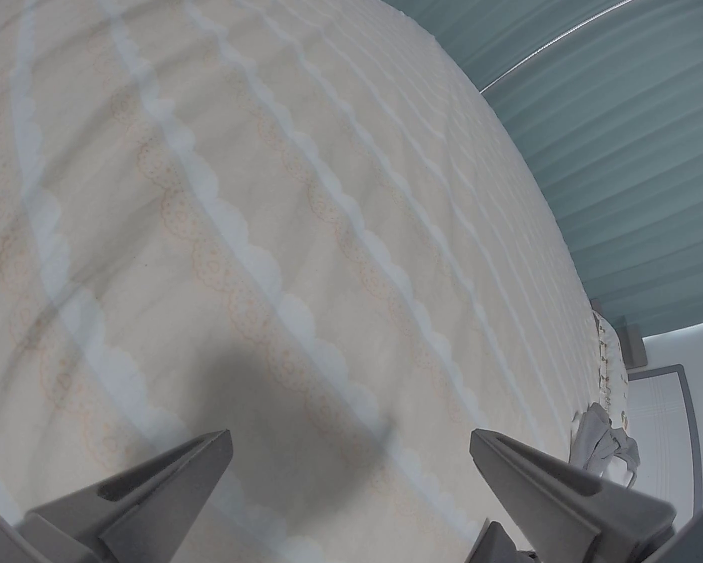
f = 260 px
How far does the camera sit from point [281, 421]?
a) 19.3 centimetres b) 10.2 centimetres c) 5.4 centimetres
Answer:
b)
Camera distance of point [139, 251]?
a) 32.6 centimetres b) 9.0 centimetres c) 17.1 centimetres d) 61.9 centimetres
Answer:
b)
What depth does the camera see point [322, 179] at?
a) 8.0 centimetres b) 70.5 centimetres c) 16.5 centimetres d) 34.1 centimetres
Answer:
c)
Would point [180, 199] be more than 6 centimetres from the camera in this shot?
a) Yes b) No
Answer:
a)
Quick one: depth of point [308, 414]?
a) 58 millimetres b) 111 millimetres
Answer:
b)
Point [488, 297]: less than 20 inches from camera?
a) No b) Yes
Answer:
b)
